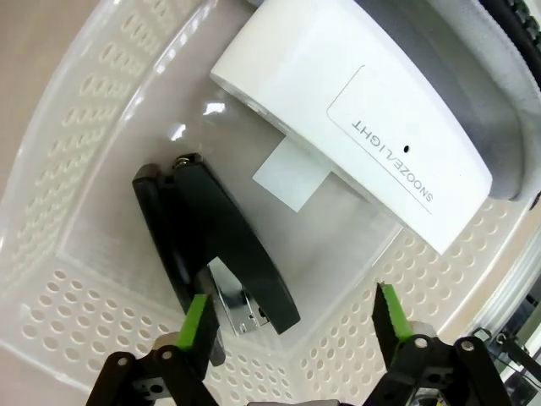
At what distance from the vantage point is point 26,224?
0.096 m

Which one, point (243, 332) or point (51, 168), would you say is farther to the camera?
point (243, 332)

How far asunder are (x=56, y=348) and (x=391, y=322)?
0.487ft

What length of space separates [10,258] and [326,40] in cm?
14.2

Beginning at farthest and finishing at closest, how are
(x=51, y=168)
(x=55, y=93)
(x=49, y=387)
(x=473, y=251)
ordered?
1. (x=49, y=387)
2. (x=473, y=251)
3. (x=51, y=168)
4. (x=55, y=93)

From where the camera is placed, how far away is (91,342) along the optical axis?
12.6 centimetres

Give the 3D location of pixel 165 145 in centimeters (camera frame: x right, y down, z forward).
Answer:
(-5.5, -3.2, 15.2)

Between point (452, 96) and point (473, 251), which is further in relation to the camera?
point (473, 251)

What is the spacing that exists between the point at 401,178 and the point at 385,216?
97mm

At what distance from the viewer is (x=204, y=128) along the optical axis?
0.507 ft

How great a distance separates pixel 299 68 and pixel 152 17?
0.061 metres

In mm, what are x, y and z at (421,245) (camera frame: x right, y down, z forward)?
(99, 25, 185)

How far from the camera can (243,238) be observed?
0.508ft

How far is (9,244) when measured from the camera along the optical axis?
0.086m

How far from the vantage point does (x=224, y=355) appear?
180 millimetres

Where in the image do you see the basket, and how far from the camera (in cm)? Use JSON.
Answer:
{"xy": [94, 127], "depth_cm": 11.7}

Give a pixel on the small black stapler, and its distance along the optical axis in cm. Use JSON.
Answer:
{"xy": [215, 253], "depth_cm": 15.4}

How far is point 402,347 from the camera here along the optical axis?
9.1 centimetres

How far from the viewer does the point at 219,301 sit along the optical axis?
0.189 meters
